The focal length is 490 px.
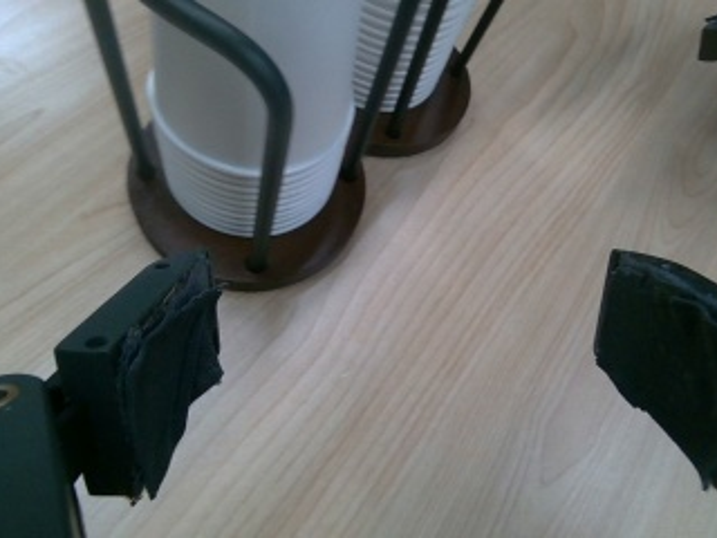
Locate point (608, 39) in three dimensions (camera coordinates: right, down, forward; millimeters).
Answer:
(178, -164, 345)

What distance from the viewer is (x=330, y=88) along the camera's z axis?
0.156 m

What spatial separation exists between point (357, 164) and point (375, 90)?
0.045 metres

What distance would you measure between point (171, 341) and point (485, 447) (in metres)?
0.166

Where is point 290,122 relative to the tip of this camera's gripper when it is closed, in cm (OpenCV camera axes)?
(-2.6, -4.3, 0.3)

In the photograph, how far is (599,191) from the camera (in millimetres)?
281

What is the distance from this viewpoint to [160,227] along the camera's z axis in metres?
0.206

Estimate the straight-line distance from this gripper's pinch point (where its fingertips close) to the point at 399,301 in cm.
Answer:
11.3

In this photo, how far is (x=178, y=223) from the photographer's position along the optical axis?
20.8 centimetres

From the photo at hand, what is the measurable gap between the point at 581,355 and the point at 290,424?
0.468ft

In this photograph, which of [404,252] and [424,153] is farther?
[424,153]

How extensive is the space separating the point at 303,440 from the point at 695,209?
0.880 feet

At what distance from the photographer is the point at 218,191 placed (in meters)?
0.181

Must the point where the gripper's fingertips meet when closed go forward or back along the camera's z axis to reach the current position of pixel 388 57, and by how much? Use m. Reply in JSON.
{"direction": "forward", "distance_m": 0.056}

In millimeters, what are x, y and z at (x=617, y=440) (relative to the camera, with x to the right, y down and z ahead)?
(118, 78, 221)

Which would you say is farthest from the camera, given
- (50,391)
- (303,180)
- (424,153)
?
(424,153)

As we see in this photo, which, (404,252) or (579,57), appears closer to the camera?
(404,252)

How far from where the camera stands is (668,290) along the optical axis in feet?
0.260

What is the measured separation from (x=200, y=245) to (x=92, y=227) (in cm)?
4.9

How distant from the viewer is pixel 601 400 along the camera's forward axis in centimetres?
22.7

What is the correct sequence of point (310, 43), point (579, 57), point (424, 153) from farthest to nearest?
point (579, 57) → point (424, 153) → point (310, 43)

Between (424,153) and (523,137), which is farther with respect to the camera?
(523,137)

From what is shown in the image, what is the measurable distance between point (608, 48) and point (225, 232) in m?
0.302

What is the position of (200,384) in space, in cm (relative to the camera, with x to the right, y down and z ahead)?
(-2.9, 2.1, 9.0)

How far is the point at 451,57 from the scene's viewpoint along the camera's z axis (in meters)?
0.282

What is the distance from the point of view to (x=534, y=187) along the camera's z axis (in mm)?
272

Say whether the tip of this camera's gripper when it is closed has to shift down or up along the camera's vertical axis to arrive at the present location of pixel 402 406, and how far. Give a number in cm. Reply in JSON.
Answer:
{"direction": "down", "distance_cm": 5.1}
